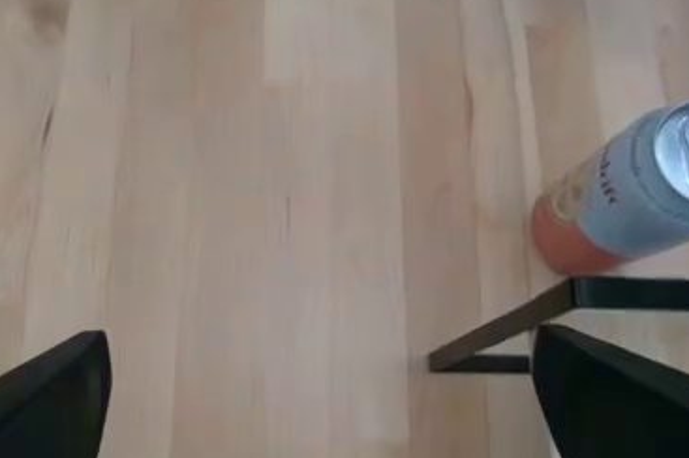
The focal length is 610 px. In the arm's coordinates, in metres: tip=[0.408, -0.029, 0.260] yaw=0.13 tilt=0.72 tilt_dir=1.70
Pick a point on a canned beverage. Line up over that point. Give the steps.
Canned beverage: pixel (667, 186)
Where the gripper would land: (282, 455)
Gap right in the image ≈ 0.175 m
Gap up in the image ≈ 0.111 m
Image right, in the arm's axes = (cos(yaw), sin(yaw)) = (cos(0.13), sin(0.13)) = (0.992, 0.130)
Image up, in the arm's axes = (-sin(yaw), cos(yaw)) = (-0.130, 0.992)
Move = gap right * image right + gap up * image up = 0.175 * (0.992, 0.130) + 0.111 * (-0.130, 0.992) = (0.159, 0.133) m
Goal = tip + move = (0.408, -0.029) + (0.159, 0.133) = (0.567, 0.104) m
Length of the move = sqrt(0.159^2 + 0.133^2) = 0.207 m
Lined up already (within 0.02 m)? 0.207 >= 0.02, so no
